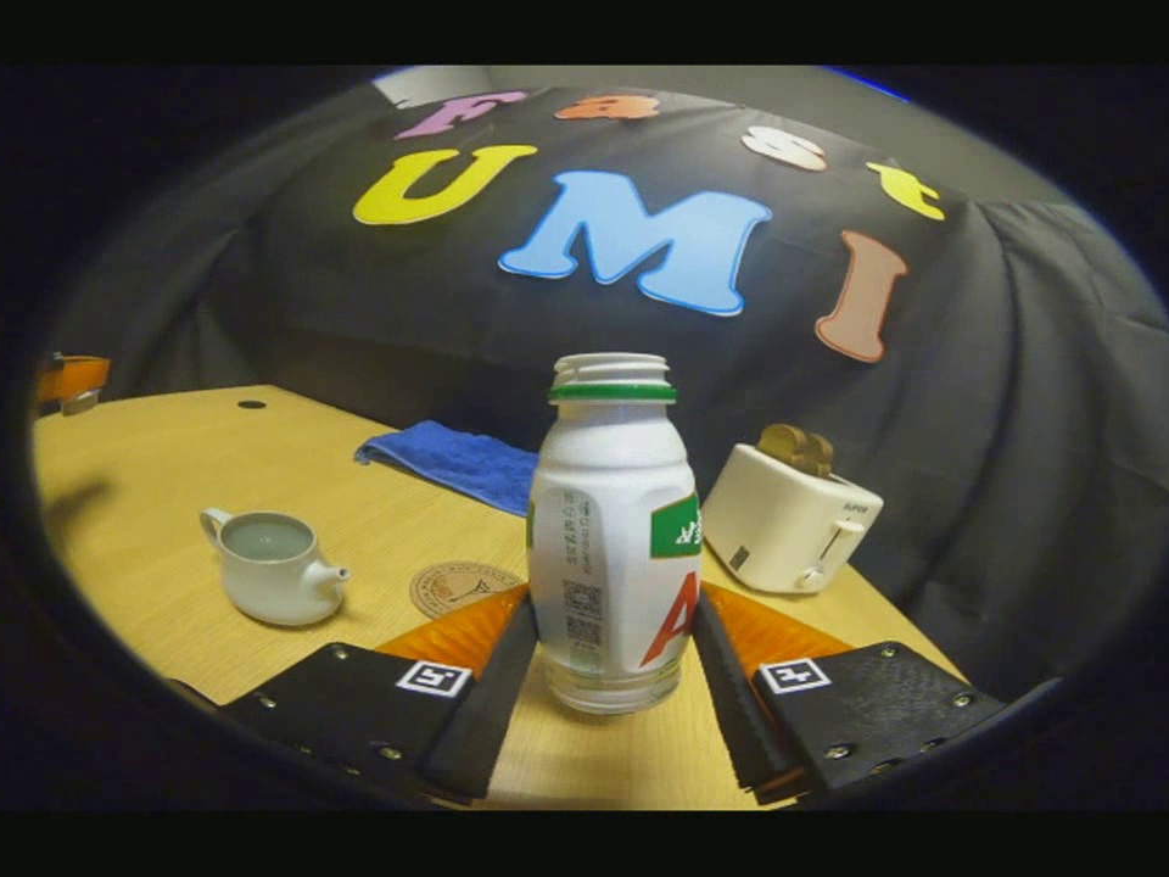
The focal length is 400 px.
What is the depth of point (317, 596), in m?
0.160
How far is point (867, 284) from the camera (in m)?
0.481
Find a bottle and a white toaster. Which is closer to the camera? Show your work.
Bottle: pixel (611, 497), depth ≈ 10.5 cm
White toaster: pixel (800, 549), depth ≈ 35.4 cm
Depths: 10.5 < 35.4
Closer to the camera: bottle
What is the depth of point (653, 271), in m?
0.499
